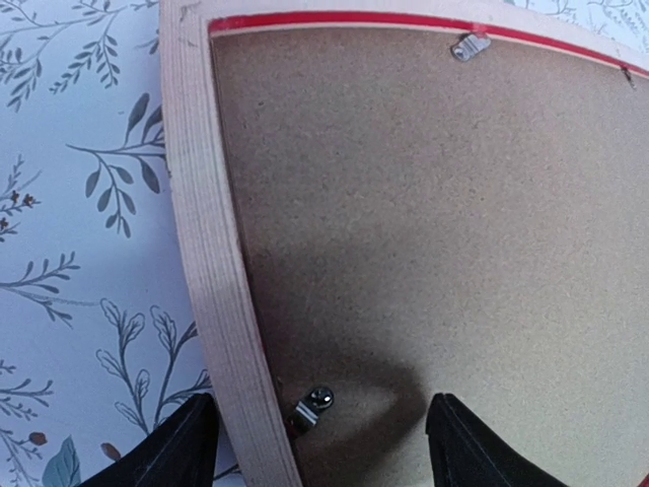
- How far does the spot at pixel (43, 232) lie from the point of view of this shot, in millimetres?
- Approx. 88 mm
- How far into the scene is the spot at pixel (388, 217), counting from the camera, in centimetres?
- Approx. 11.0 cm
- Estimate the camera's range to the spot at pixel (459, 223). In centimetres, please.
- Approx. 11.5 cm
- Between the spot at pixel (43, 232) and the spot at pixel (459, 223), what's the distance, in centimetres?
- Approx. 14.2 cm
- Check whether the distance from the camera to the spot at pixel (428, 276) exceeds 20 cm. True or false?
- False
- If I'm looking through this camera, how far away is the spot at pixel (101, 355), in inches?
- Approx. 3.5 in
